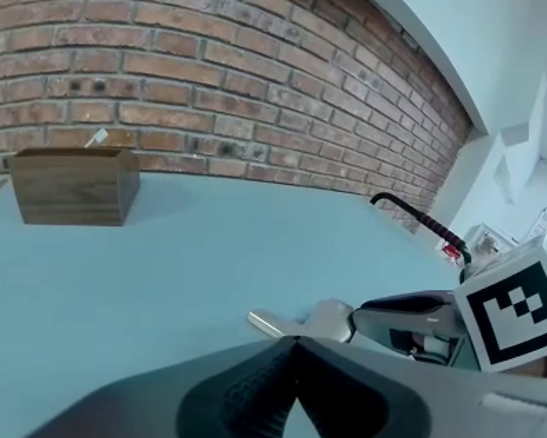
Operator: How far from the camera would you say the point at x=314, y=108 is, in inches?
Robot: 23.7
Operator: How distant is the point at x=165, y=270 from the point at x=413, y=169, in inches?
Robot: 47.2
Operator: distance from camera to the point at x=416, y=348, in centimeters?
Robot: 13.6
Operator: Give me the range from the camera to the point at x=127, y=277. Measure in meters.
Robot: 0.240
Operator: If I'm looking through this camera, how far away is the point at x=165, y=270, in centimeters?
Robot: 26.8
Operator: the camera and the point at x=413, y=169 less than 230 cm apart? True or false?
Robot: true
